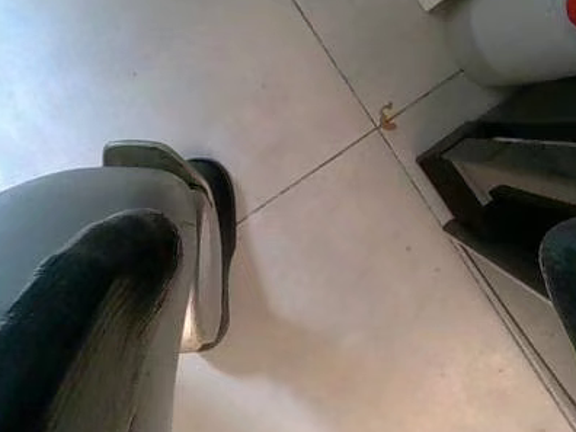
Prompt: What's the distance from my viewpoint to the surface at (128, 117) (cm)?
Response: 59.4 centimeters

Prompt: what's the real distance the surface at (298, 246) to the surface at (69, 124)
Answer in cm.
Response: 26.5 centimeters

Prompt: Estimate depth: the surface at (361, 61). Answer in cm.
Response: 59.6 centimeters

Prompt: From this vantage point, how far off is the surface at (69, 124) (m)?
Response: 0.590 meters

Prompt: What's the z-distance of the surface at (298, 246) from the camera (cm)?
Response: 63.4 centimeters

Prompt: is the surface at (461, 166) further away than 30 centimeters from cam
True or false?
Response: true

